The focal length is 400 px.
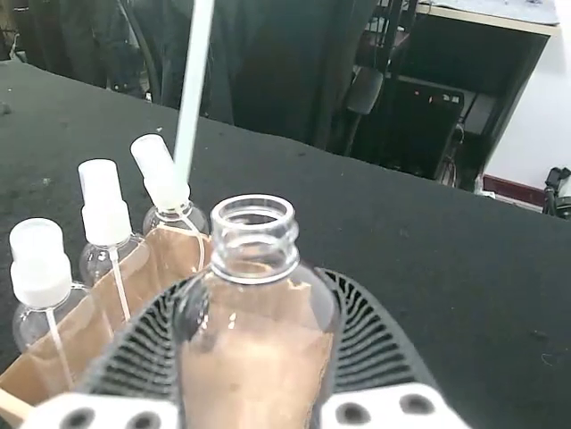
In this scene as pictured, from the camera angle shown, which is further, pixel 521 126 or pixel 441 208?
pixel 521 126

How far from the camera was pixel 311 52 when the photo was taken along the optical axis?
0.679m

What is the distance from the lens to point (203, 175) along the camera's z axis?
410mm

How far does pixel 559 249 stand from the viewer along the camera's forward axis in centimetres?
37.2

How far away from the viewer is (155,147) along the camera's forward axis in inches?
8.18

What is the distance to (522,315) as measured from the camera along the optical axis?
0.315 m

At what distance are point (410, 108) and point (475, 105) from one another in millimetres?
239

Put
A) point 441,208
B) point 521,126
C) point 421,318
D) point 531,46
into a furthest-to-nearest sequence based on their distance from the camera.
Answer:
point 521,126 → point 531,46 → point 441,208 → point 421,318

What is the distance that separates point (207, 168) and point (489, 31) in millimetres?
1376

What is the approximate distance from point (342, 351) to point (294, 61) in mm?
660

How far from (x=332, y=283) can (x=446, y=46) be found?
5.216ft

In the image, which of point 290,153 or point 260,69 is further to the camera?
point 260,69

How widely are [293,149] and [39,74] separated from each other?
381 mm

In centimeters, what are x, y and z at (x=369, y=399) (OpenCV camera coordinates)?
(1.7, 3.5, 7.6)

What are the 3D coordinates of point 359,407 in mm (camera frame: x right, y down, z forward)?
(15, 36, 75)

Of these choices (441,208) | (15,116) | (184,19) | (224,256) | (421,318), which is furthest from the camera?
(184,19)

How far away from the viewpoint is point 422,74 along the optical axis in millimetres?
1544

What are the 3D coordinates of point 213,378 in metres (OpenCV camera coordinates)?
(-0.017, 0.041, 0.100)

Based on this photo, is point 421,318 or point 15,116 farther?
point 15,116

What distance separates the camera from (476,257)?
1.171 feet

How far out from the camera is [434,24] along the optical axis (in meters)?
1.430

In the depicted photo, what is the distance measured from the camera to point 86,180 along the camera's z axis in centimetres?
19.1

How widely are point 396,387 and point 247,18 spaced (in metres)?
0.646
